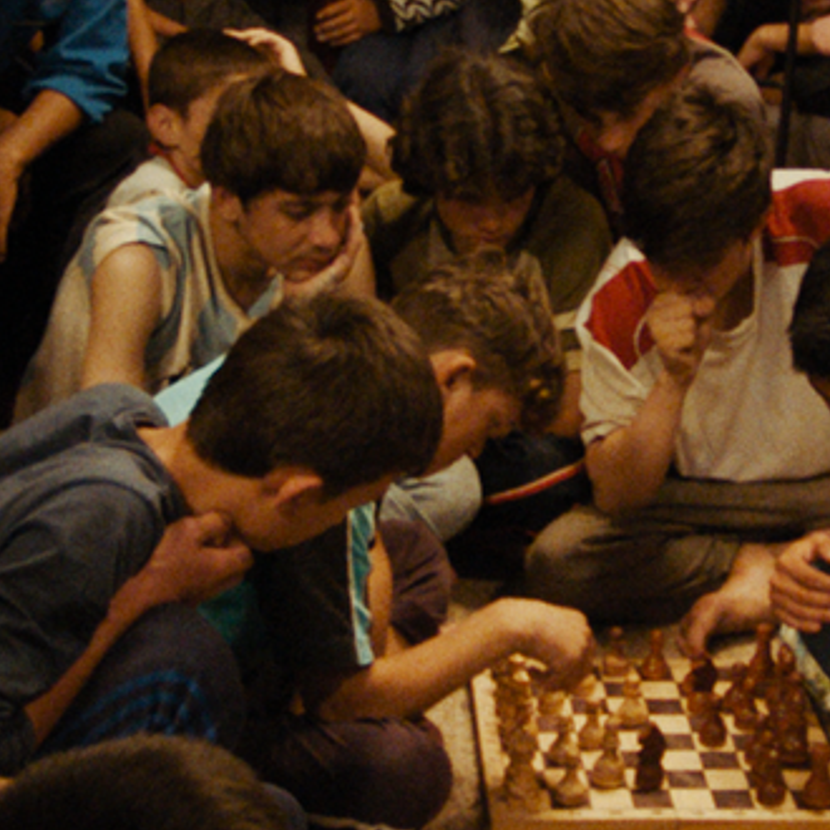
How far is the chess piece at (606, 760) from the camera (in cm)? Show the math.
Edges: (608, 723), (613, 790)
Actual span ≈ 10.0 cm
Span in the image = √((613 − 608)² + (790 − 723)²) = 67 px
Focal length ≈ 1750 px
Distance = focal length × actual span / span in the image = 1750 × 10.0 / 67 = 261.2 cm
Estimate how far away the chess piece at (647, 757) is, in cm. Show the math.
Edges: (650, 721), (642, 793)
Actual span ≈ 11.0 cm
Span in the image = √((650 − 642)² + (793 − 721)²) = 72 px
Distance = focal length × actual span / span in the image = 1750 × 11.0 / 72 = 267.4 cm
